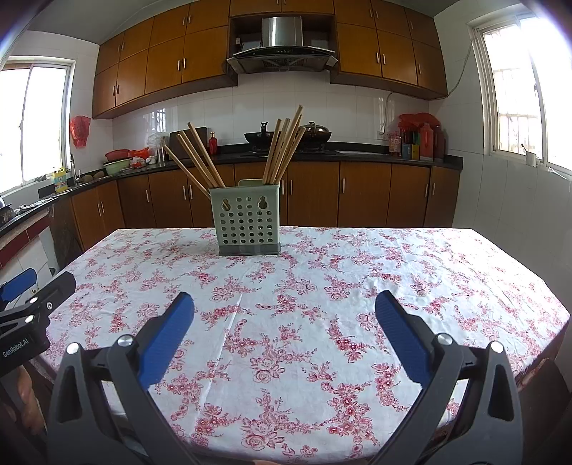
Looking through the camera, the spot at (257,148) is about 5.5 ft away.
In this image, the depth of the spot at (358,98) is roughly 5.7 ft.
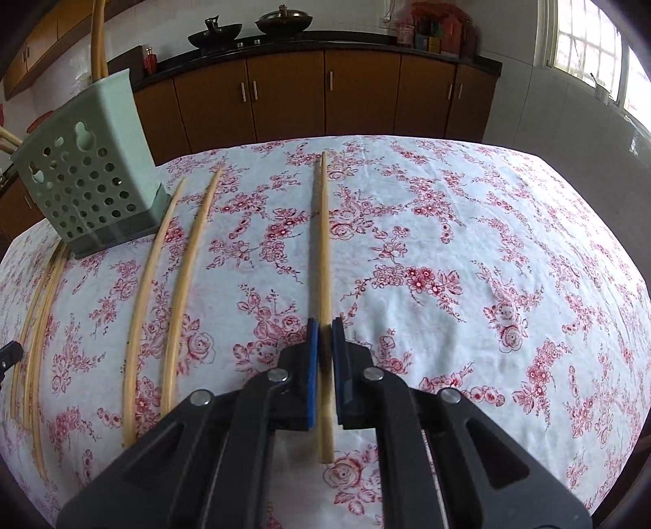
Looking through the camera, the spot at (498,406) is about 0.3 ft away.
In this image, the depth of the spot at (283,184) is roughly 0.7 ft.
